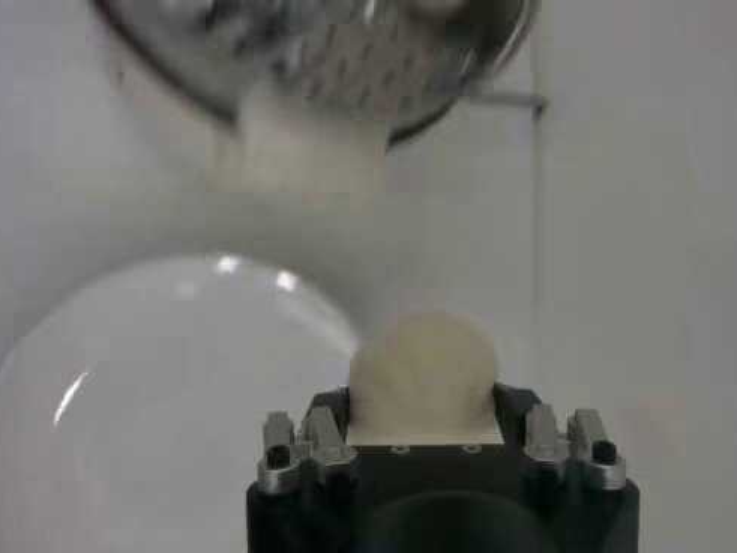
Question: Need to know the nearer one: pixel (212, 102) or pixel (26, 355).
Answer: Pixel (212, 102) is in front.

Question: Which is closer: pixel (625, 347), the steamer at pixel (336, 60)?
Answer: The steamer at pixel (336, 60) is in front.

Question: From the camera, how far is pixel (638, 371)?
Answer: The depth is 44.9 centimeters.

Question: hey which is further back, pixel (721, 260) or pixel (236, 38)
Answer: Pixel (721, 260) lies farther out.

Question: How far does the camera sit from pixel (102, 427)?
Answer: Approximately 39.1 centimeters.

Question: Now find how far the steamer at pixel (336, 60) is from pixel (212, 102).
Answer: Roughly 9.7 centimeters in a straight line.

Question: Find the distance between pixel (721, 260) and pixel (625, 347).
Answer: Around 12.0 centimeters.

